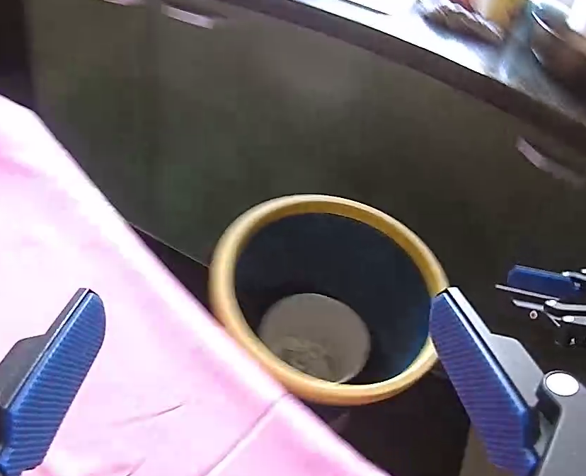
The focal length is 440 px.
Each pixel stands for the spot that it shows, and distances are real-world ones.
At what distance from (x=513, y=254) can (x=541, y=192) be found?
13.8cm

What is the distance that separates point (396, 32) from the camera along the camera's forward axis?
1.733 ft

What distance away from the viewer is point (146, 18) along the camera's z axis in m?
0.66

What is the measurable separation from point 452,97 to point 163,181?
63.4 centimetres

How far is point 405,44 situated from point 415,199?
0.26m

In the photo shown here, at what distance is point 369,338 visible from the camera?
52.4 cm

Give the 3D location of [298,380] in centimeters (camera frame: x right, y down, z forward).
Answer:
(0.5, 11.0, 32.1)

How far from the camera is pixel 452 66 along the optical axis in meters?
0.52

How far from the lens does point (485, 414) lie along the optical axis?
0.09m

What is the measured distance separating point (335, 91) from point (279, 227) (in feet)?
0.91

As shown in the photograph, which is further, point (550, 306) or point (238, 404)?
point (238, 404)

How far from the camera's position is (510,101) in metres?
0.52

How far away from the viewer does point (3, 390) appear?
7.0cm

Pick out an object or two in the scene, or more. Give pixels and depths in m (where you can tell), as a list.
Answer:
- pink-clothed table (73, 281)
- crumpled wrapper (305, 349): 0.531 m

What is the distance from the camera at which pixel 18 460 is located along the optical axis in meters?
0.06

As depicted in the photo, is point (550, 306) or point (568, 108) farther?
point (568, 108)

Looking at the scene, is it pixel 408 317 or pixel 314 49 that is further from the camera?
pixel 314 49

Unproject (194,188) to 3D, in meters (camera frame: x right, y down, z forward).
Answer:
(-0.207, -0.102, 0.897)
